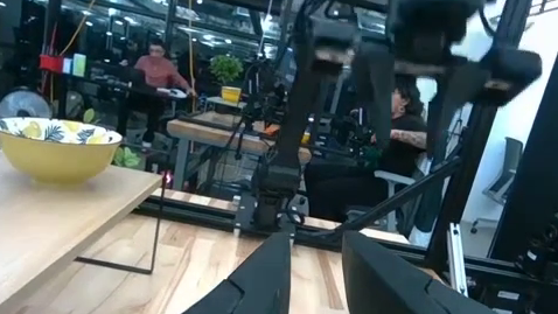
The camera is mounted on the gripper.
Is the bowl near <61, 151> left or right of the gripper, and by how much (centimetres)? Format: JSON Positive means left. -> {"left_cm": 22.7}
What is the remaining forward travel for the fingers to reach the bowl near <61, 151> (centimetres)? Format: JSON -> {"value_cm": 25.5}
